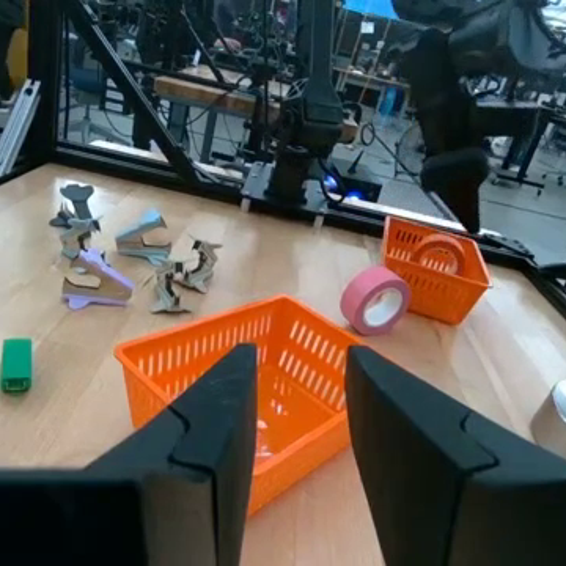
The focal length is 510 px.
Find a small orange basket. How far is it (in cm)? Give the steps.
Location: (447, 293)
Opposite edges: (383, 259), (486, 289)
Span in pixels = sqrt((486 - 383)^2 + (289 - 259)^2) = 107 px
Physical span: about 10.5 cm
Depth = focal length * physical span / span in pixels = 510 * 10.5 / 107 = 50.0 cm
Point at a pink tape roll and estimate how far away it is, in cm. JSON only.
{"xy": [378, 291], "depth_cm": 45.2}
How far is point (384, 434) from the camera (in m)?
0.081
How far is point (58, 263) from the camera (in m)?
0.473
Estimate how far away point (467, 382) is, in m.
0.438
